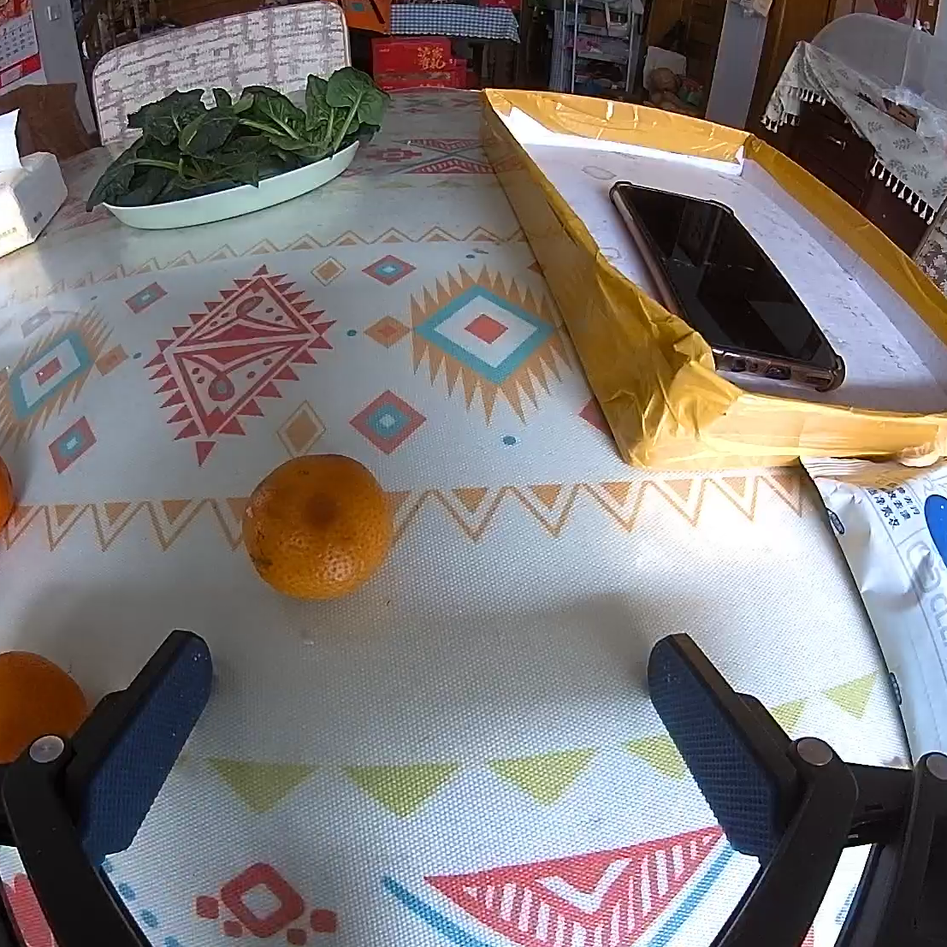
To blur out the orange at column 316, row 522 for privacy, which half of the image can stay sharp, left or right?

right

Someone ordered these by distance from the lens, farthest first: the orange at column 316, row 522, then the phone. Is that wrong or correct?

wrong

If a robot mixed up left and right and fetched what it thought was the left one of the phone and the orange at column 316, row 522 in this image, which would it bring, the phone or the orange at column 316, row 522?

the phone

